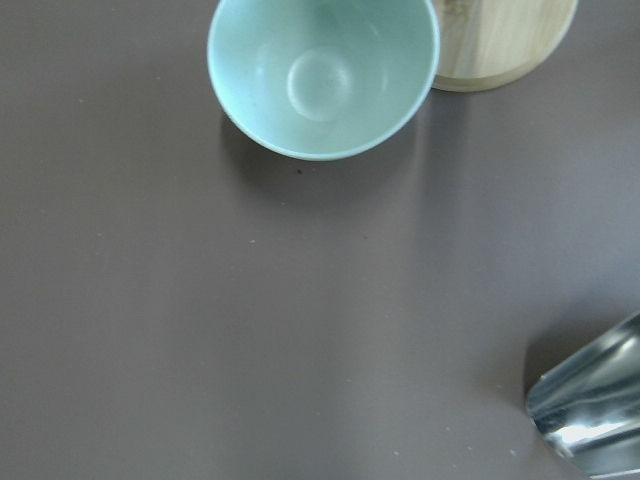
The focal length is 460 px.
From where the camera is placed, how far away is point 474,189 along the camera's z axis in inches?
12.24

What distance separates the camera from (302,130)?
12.18 inches

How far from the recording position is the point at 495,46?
1.008 ft

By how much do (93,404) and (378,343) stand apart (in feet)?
0.662

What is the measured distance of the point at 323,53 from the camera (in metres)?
0.315

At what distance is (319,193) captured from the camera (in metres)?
0.318

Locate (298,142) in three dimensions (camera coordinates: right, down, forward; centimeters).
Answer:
(-1.5, -6.2, 29.8)

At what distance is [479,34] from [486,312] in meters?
0.185

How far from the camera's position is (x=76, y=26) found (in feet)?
1.109

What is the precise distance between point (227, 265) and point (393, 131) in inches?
5.69

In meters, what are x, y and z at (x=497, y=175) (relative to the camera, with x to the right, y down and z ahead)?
(0.118, -0.042, 0.311)

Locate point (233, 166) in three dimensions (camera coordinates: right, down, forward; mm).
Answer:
(-61, -50, 324)

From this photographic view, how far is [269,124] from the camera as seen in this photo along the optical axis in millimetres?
296

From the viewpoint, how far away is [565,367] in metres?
0.281

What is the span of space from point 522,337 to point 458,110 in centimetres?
15.7

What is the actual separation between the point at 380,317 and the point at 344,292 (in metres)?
0.029

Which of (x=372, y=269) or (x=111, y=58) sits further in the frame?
(x=111, y=58)

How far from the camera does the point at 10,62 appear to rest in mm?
340

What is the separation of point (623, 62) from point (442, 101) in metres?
0.123
